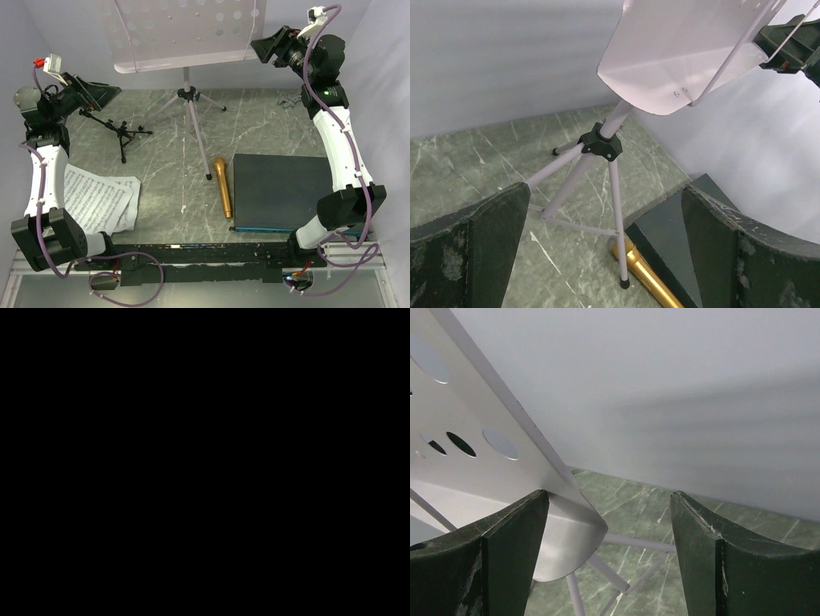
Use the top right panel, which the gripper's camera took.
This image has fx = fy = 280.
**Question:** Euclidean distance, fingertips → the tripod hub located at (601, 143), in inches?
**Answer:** Close to 9.3 inches.

